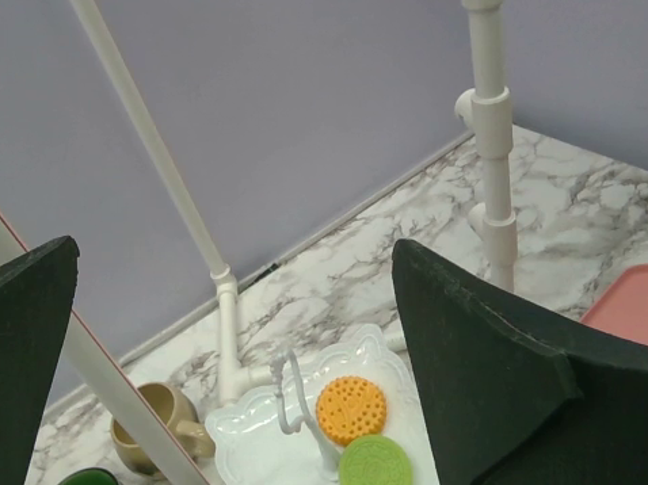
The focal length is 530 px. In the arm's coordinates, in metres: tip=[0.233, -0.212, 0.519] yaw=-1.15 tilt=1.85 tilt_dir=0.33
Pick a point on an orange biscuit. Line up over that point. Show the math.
Orange biscuit: pixel (351, 403)
Where the gripper would land: below the image
Gap right in the image ≈ -0.002 m
Gap up in the image ≈ 0.105 m
Image right, in the arm's axes = (cos(yaw), sin(yaw)) = (cos(-1.15), sin(-1.15)) = (0.408, -0.913)
Image up, in the arm's axes = (-sin(yaw), cos(yaw)) = (0.913, 0.408)
Move = gap right · image right + gap up · image up = -0.002 · (0.408, -0.913) + 0.105 · (0.913, 0.408) = (0.095, 0.045) m
Target = tip + move = (0.233, -0.212) + (0.095, 0.045) = (0.328, -0.167) m
Distance to move = √(0.095² + 0.045²) = 0.105 m
Lined up to begin with (within 0.02 m)? 0.105 ≥ 0.02, so no
